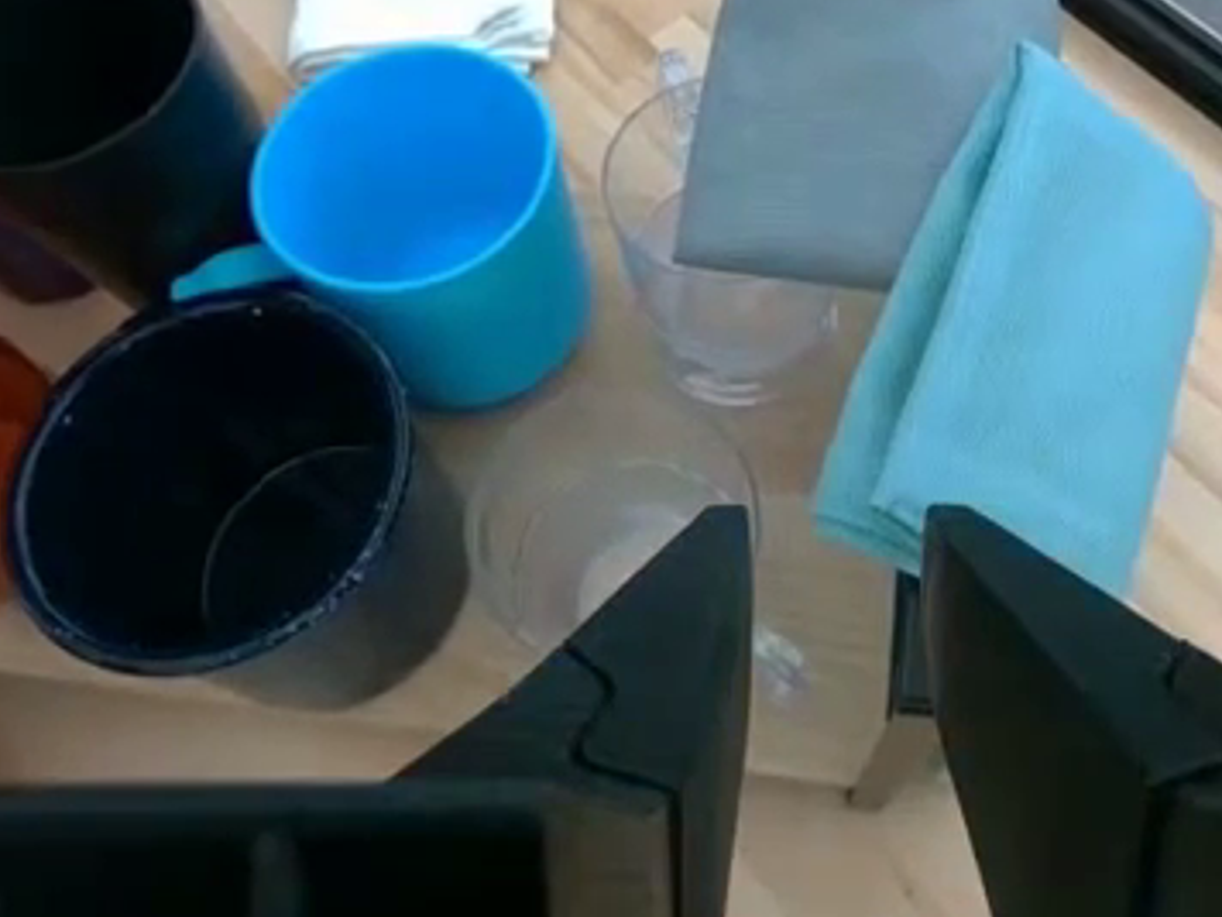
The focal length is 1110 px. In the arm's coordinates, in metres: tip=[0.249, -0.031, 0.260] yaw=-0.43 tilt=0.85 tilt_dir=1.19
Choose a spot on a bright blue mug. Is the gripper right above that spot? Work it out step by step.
Bright blue mug: at (420, 214)
Going straight down, the gripper lands at: (817, 823)
Offset right in the image ≈ -0.130 m
Offset up in the image ≈ 0.183 m
Image right, in the arm's axes = (cos(yaw), sin(yaw)) = (cos(-0.43), sin(-0.43)) = (0.909, -0.417)
Image up, in the arm's axes = (-sin(yaw), cos(yaw)) = (0.417, 0.909)
Move = offset right * image right + offset up * image up = -0.130 * (0.909, -0.417) + 0.183 * (0.417, 0.909) = (-0.042, 0.221) m
Target = tip + move = (0.249, -0.031) + (-0.042, 0.221) = (0.207, 0.190) m
Length of the move = sqrt((-0.042)^2 + 0.221^2) = 0.225 m
Lined up (within 0.02 m)? 0.225 >= 0.02, so no
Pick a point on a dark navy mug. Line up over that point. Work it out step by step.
Dark navy mug: at (221, 496)
Going straight down, the gripper lands at: (817, 823)
Offset right in the image ≈ -0.189 m
Offset up in the image ≈ 0.091 m
Image right, in the arm's axes = (cos(yaw), sin(yaw)) = (cos(-0.43), sin(-0.43)) = (0.909, -0.417)
Image up, in the arm's axes = (-sin(yaw), cos(yaw)) = (0.417, 0.909)
Move = offset right * image right + offset up * image up = -0.189 * (0.909, -0.417) + 0.091 * (0.417, 0.909) = (-0.134, 0.162) m
Target = tip + move = (0.249, -0.031) + (-0.134, 0.162) = (0.115, 0.131) m
Length of the move = sqrt((-0.134)^2 + 0.162^2) = 0.210 m
Already lined up (within 0.02 m)? 0.210 >= 0.02, so no
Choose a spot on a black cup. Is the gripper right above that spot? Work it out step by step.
Black cup: at (49, 77)
Going straight down, the gripper lands at: (817, 823)
Offset right in the image ≈ -0.218 m
Offset up in the image ≈ 0.185 m
Image right, in the arm's axes = (cos(yaw), sin(yaw)) = (cos(-0.43), sin(-0.43)) = (0.909, -0.417)
Image up, in the arm's axes = (-sin(yaw), cos(yaw)) = (0.417, 0.909)
Move = offset right * image right + offset up * image up = -0.218 * (0.909, -0.417) + 0.185 * (0.417, 0.909) = (-0.121, 0.259) m
Target = tip + move = (0.249, -0.031) + (-0.121, 0.259) = (0.128, 0.228) m
Length of the move = sqrt((-0.121)^2 + 0.259^2) = 0.286 m
Lined up (within 0.02 m)? 0.286 >= 0.02, so no
